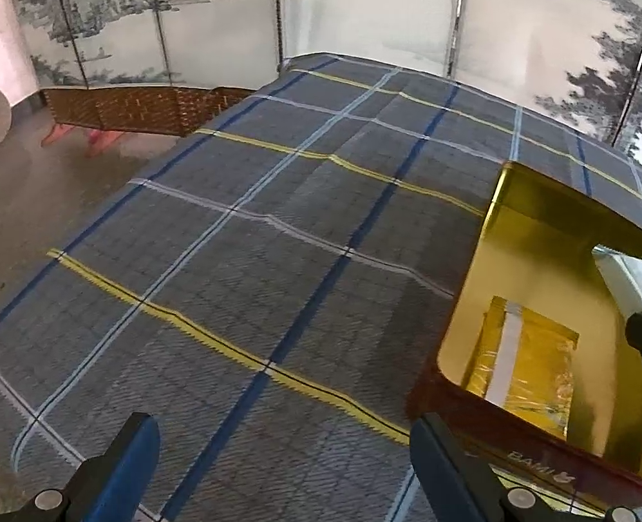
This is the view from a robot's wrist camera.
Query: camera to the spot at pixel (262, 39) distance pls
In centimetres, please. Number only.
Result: 107.9
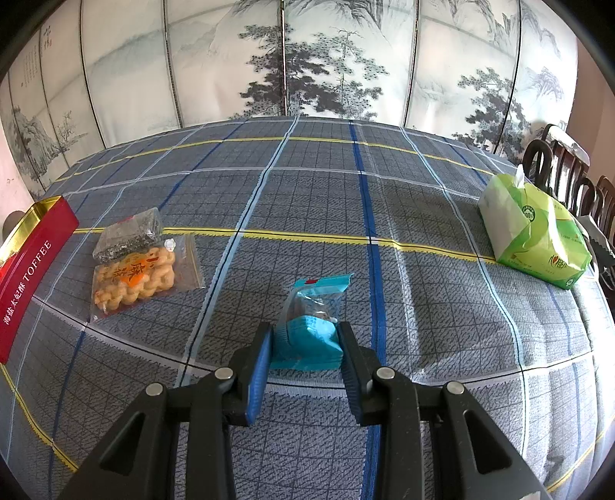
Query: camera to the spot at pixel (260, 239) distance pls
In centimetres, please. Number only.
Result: 17.6
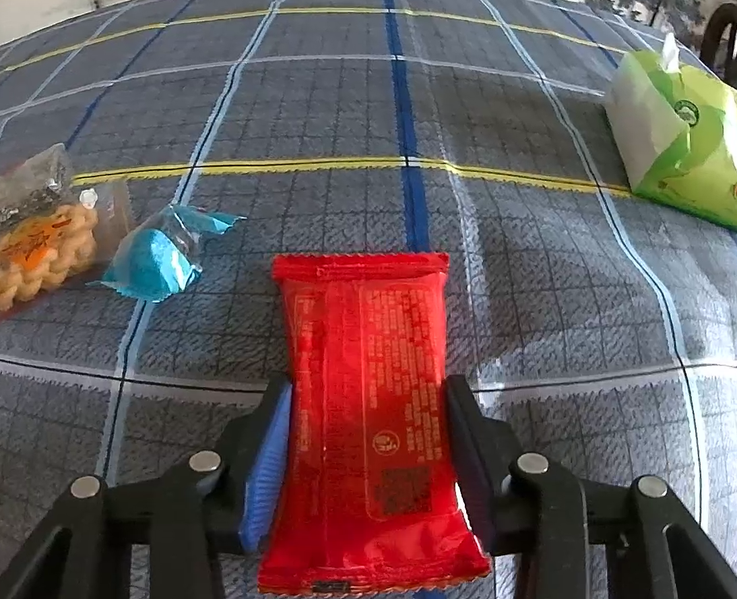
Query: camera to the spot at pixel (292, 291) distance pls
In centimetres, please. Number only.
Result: 13.1
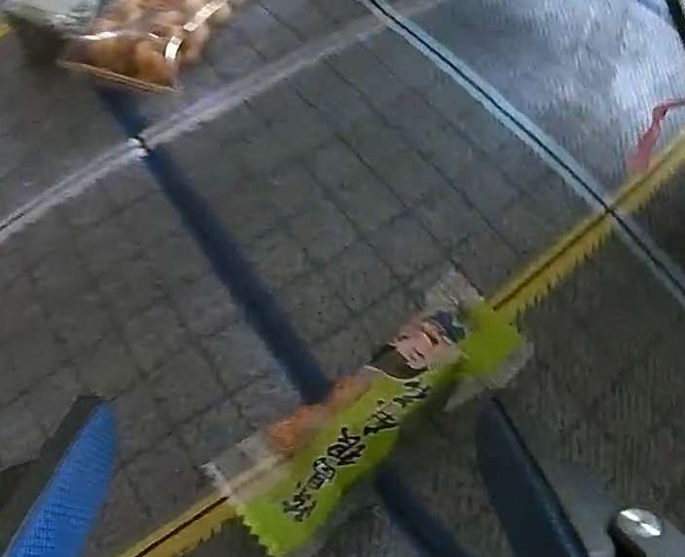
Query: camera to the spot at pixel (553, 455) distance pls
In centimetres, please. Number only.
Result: 8.9
